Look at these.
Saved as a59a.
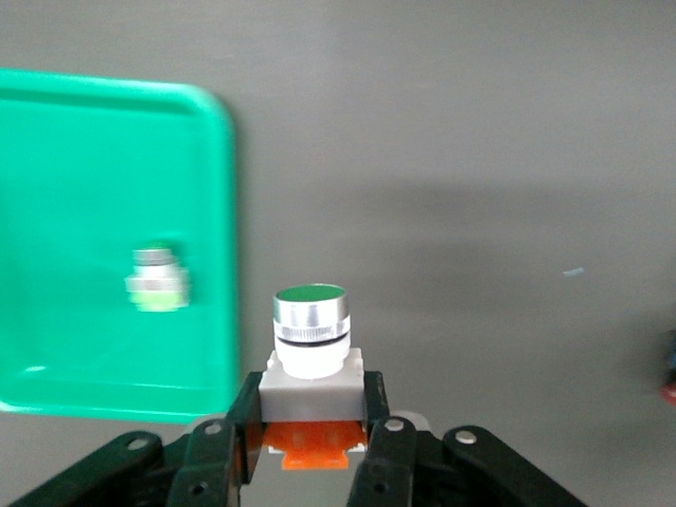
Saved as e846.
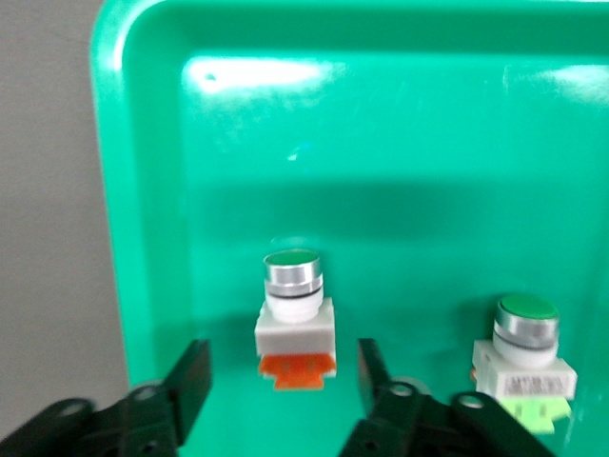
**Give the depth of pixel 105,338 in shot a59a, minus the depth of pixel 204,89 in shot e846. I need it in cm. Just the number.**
25.9

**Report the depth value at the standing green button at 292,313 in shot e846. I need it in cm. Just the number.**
17.3

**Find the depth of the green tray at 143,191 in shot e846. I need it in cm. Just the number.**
15.1

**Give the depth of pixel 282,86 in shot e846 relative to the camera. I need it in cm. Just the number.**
16.5

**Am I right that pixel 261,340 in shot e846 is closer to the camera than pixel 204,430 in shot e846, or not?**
Yes

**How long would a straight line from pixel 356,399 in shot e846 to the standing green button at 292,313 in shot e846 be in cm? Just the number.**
7.7

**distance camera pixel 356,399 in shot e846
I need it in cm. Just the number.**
21.0

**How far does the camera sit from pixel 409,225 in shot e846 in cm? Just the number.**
18.2

